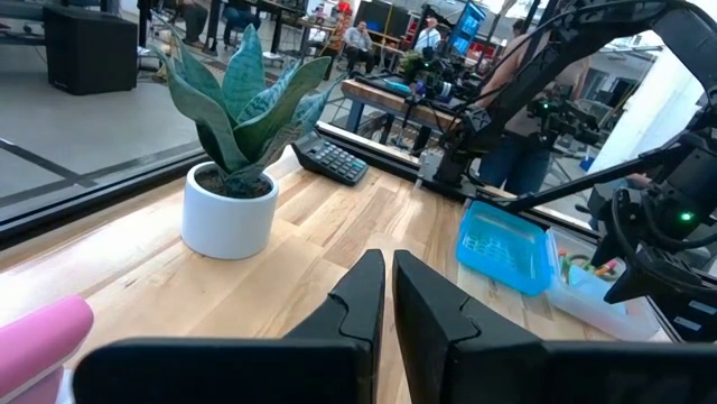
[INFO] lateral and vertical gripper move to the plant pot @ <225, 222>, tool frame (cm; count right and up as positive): [-15.0, -8.8]
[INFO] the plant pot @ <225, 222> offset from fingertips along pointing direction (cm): 24.8
